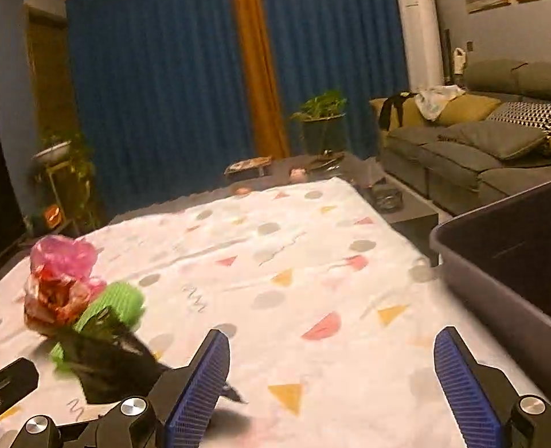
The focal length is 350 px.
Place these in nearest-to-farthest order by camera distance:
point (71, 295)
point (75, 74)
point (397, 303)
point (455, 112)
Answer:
point (397, 303), point (71, 295), point (455, 112), point (75, 74)

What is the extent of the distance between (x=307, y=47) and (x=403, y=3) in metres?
1.035

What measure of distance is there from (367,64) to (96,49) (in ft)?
8.796

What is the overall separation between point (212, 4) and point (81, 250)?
3.198 m

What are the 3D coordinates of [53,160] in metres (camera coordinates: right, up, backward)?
(-1.535, 0.449, -2.054)

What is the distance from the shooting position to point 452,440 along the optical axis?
15.9 cm

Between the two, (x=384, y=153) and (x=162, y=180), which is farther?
(x=162, y=180)

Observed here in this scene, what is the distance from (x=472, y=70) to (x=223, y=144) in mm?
2319

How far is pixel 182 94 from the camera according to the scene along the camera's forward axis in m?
3.117

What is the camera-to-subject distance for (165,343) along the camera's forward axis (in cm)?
31.1

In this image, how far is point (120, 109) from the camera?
3104mm

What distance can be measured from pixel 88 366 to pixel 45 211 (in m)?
2.198

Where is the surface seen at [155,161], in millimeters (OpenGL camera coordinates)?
(-1182, 614, -3304)

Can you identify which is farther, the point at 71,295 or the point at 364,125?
the point at 364,125

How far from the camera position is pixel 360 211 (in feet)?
1.683

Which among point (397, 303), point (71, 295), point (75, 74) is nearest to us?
point (397, 303)

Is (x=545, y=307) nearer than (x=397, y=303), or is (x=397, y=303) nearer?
(x=397, y=303)

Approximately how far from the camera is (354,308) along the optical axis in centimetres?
30.5

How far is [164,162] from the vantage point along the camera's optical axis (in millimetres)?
3314

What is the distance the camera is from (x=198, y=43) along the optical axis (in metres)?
2.968

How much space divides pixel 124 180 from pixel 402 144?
2.614m

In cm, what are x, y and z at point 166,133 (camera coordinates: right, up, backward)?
(-106.0, 86.2, -322.7)

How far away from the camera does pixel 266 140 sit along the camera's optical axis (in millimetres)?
3316
